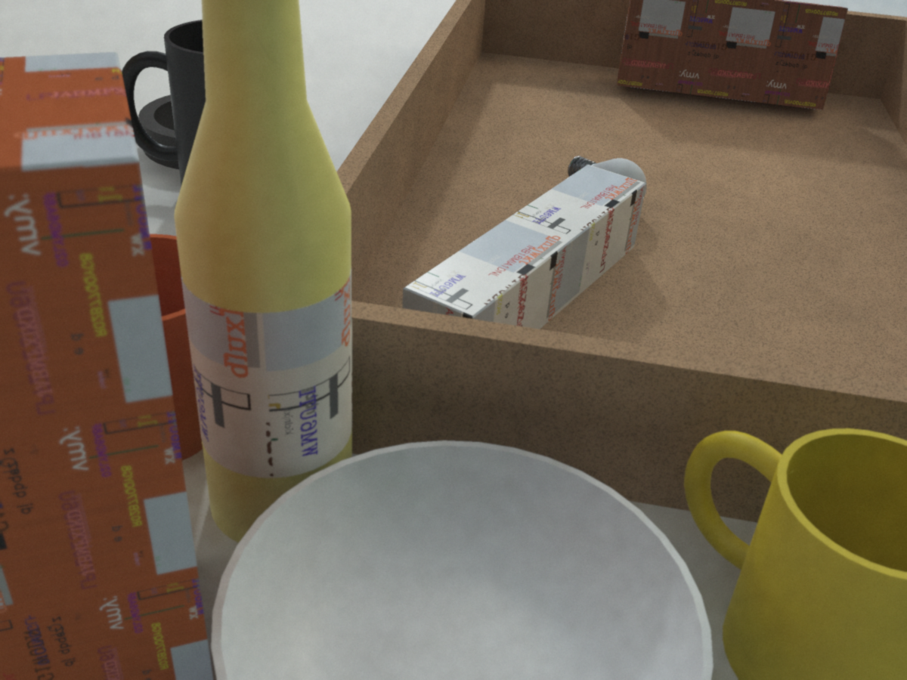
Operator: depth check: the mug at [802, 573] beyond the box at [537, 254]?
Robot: No.
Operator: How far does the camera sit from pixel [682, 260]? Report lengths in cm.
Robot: 58.9 centimetres.
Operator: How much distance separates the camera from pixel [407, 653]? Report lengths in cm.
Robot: 33.6 centimetres.
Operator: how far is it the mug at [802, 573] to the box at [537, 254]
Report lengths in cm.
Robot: 23.7 centimetres.
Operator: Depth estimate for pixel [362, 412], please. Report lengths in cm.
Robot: 41.2 centimetres.
